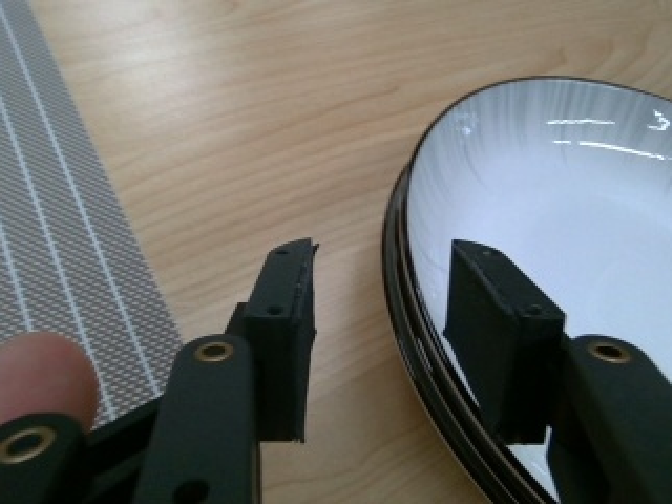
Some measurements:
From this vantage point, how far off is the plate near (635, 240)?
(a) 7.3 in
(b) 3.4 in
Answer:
a
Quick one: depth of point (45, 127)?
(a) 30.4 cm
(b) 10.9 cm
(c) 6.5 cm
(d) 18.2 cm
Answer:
d
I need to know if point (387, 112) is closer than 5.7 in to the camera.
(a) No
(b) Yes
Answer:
a
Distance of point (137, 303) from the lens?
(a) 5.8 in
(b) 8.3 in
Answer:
a
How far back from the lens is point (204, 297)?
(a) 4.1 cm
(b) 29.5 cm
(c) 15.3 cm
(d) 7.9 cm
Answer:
c
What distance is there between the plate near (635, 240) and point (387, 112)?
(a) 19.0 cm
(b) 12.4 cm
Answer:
b
